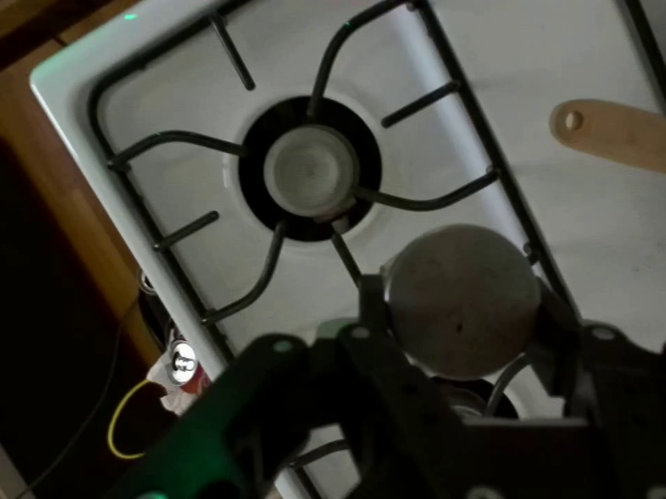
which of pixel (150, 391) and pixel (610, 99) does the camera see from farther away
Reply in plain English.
Depth comparison of pixel (150, 391) and pixel (610, 99): the farther is pixel (150, 391).

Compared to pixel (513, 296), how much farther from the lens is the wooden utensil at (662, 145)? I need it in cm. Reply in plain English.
Compared with pixel (513, 296), the wooden utensil at (662, 145) is farther from the lens by 7.3 centimetres.

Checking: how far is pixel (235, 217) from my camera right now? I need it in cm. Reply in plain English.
Pixel (235, 217) sits 37.1 centimetres from the camera.

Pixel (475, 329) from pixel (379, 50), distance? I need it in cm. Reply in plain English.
Going straight from pixel (475, 329) to pixel (379, 50) covers 25.4 centimetres.

